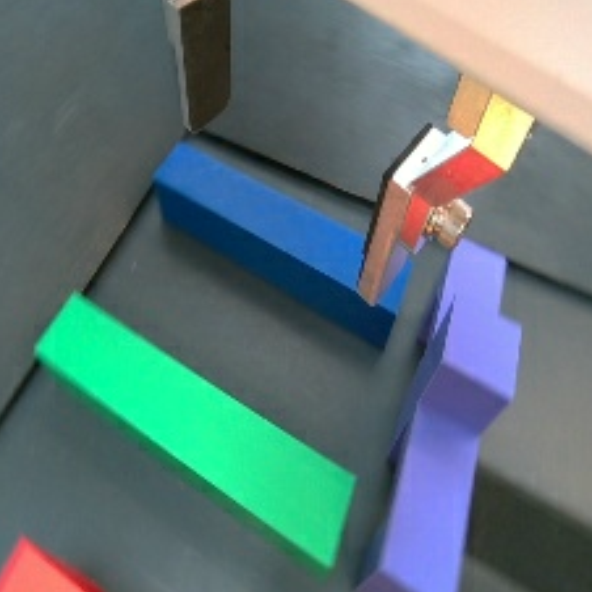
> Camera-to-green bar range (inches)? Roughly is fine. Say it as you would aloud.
Eight inches.
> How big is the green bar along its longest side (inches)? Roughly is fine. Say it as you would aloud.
Eight inches.
